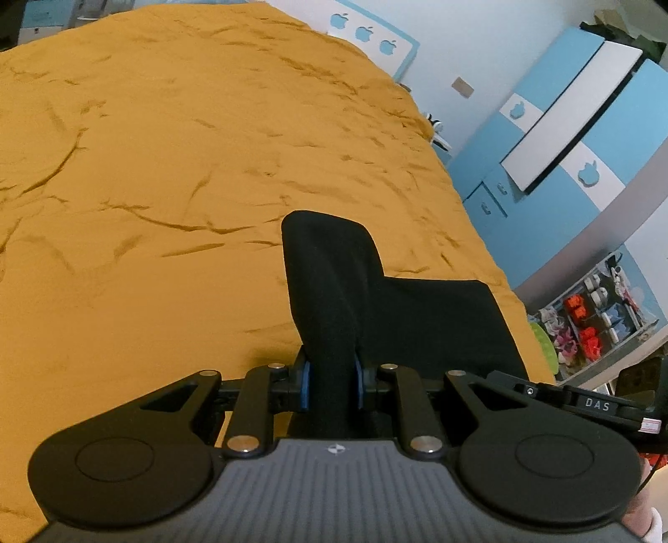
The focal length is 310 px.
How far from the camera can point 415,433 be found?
6.4 centimetres

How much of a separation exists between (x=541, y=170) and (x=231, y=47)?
5.536 feet

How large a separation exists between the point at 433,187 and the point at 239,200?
0.665 m

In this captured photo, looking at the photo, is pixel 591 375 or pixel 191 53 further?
pixel 591 375

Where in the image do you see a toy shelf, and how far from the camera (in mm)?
[593, 318], 1266 mm

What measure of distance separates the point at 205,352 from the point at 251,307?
7.7cm

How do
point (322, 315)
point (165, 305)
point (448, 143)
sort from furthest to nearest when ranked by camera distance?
point (448, 143) → point (165, 305) → point (322, 315)

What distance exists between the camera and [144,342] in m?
0.212

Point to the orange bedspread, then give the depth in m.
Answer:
(175, 176), 0.369 m

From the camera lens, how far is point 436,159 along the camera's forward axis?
1149 mm

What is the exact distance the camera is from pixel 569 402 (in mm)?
170

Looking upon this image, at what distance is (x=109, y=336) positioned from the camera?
19.5cm

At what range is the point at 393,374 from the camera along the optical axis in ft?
0.330

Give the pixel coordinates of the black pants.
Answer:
[418, 322]

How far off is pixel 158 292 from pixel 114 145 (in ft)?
0.894

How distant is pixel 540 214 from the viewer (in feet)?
4.700

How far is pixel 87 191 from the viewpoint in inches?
10.88

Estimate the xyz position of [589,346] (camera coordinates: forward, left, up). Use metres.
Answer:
(1.252, -1.385, -0.369)

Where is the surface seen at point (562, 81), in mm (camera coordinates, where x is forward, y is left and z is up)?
(1297, -1470, 1278)

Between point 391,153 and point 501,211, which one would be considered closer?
point 391,153
